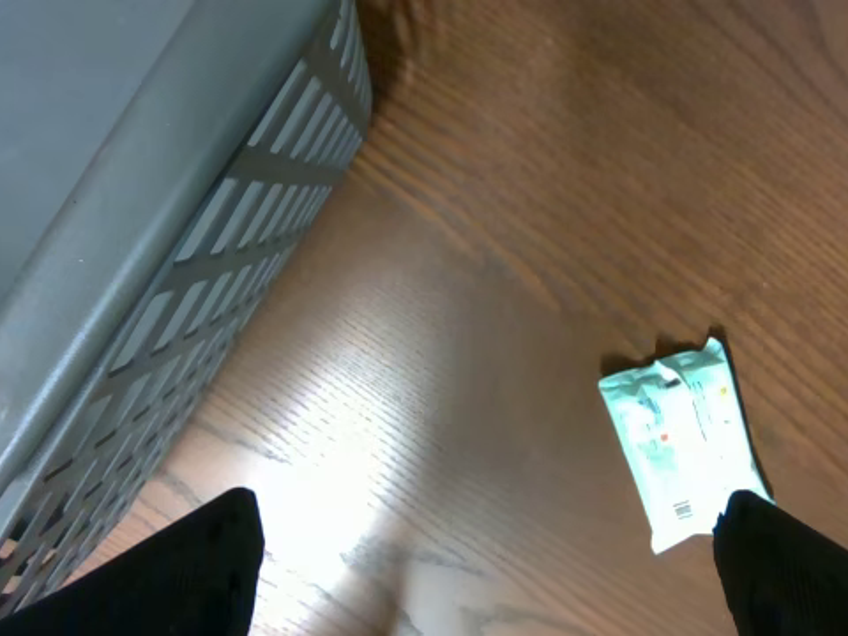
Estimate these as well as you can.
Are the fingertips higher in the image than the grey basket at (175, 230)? No.
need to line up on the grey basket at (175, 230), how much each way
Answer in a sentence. To line the gripper up with the grey basket, it should move 61 millimetres left and 38 millimetres up.
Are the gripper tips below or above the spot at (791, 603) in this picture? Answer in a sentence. In the picture, the gripper tips are above the spot at (791, 603).
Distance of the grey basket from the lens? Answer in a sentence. Looking through the camera, the grey basket is about 115 millimetres away.
